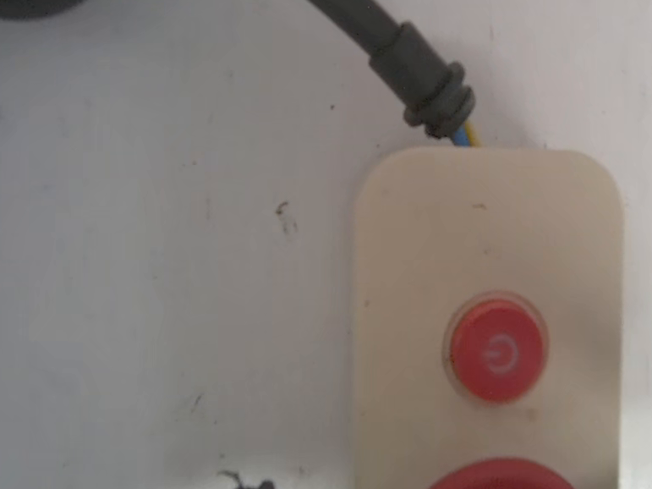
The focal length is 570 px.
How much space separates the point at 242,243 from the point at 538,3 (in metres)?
0.079

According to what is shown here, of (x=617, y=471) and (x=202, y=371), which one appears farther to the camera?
(x=202, y=371)

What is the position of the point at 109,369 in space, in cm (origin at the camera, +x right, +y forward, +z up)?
(-3.9, 12.3, -2.1)

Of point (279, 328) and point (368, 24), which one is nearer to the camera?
point (368, 24)

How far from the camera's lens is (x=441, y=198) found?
0.309 ft

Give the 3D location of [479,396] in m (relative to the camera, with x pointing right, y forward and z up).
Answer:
(0.026, 0.095, -0.024)

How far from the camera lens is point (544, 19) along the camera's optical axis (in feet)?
0.373

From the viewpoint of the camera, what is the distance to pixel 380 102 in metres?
0.115

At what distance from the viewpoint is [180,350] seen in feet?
0.401

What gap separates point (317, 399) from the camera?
0.124m

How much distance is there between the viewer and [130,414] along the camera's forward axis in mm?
124

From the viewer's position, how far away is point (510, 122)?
116mm

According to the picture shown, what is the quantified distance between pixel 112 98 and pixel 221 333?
1.86 inches

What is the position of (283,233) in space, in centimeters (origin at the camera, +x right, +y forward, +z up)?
(-0.7, 11.9, 0.2)

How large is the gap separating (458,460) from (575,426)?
0.071ft

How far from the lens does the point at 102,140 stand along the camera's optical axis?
0.384 ft

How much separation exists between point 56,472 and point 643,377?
122 millimetres

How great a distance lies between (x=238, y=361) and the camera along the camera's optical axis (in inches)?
4.84

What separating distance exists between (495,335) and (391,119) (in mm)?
47

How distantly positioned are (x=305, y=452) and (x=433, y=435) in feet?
0.118
